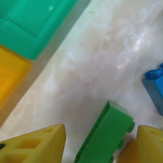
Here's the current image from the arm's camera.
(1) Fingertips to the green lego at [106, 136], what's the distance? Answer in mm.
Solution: approximately 10 mm
